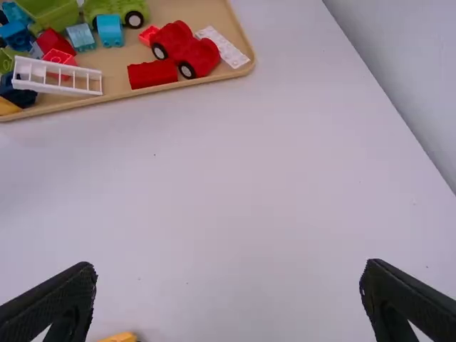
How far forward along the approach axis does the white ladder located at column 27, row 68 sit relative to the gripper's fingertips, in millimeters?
289 mm
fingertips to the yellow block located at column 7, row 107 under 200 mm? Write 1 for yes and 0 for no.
0
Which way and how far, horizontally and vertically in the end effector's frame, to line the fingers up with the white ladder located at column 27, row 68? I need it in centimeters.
left: 24.8 cm, then up: 4.2 cm
